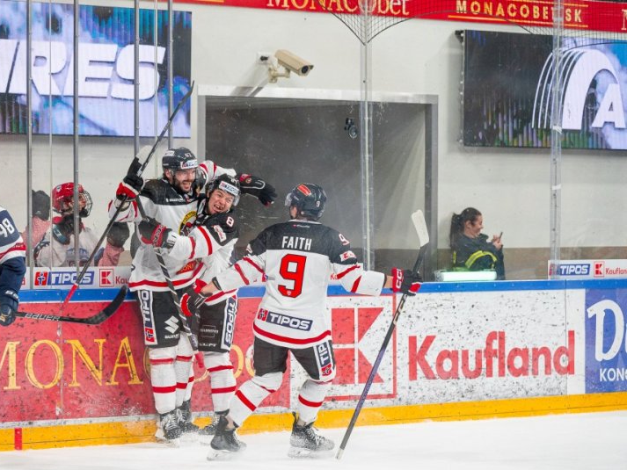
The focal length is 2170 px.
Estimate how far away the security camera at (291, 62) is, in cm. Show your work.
Opposite edges: (274, 53), (309, 73)
Physical span ≈ 27.4 cm
Apparent span = sqrt((309 - 274)^2 + (73 - 53)^2) = 40 px
Depth = focal length * physical span / apparent span = 2170 * 27.4 / 40 = 1486.5 cm
